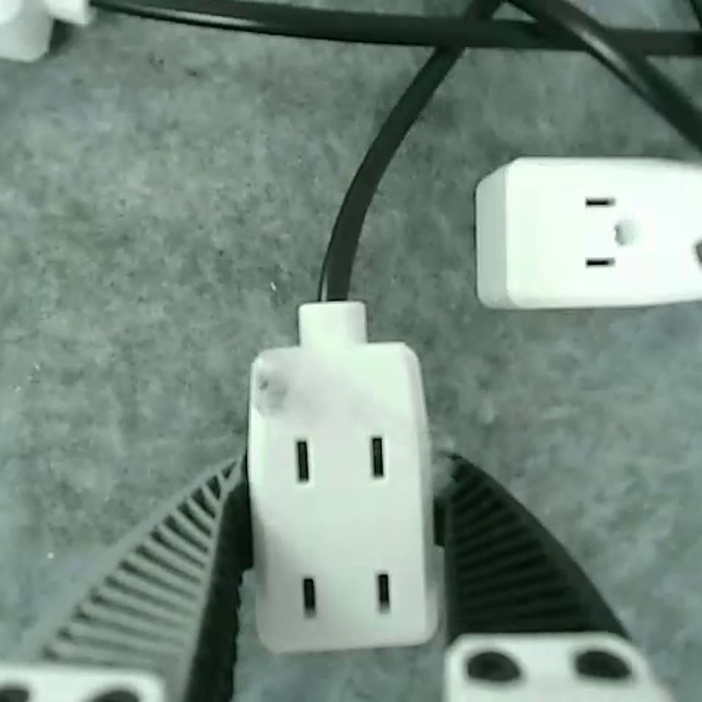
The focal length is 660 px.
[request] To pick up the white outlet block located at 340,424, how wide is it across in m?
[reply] It measures about 0.028 m.
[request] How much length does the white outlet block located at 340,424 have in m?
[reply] I make the white outlet block located at 340,424 about 0.055 m.
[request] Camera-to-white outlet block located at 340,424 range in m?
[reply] Around 0.105 m.
